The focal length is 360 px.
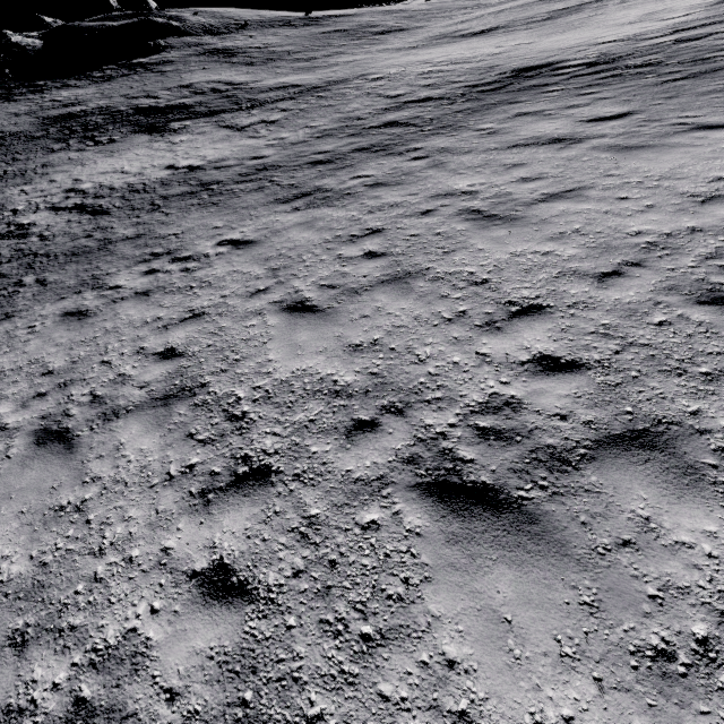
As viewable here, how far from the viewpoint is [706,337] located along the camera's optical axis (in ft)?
13.2

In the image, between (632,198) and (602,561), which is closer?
(602,561)

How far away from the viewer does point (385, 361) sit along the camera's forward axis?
16.0ft

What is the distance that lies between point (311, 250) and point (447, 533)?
6.44 meters

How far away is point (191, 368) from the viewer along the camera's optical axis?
573 cm

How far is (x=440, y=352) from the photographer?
15.6 feet

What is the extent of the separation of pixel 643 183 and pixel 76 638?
10389 mm

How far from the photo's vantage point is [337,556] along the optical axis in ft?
10.5

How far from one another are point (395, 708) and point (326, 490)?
1.73 meters

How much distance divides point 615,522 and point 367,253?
5.84 metres

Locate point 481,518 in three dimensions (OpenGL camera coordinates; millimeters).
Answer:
(1046, -1373, -3172)

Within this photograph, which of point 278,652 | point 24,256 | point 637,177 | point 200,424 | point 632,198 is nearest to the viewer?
point 278,652

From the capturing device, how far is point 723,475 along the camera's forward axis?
9.84 ft

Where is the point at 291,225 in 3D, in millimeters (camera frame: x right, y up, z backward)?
(-1807, 3483, -9250)

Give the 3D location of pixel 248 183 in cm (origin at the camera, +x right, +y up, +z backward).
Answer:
(-398, 624, -1269)

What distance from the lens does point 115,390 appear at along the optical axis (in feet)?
18.8

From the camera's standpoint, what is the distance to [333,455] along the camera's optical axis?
398 centimetres

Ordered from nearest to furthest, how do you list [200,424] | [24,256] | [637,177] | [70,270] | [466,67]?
[200,424], [637,177], [70,270], [24,256], [466,67]

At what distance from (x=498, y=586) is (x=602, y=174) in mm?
8269

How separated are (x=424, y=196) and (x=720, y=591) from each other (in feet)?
27.6

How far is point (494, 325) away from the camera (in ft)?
16.1

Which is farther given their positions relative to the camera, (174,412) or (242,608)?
(174,412)
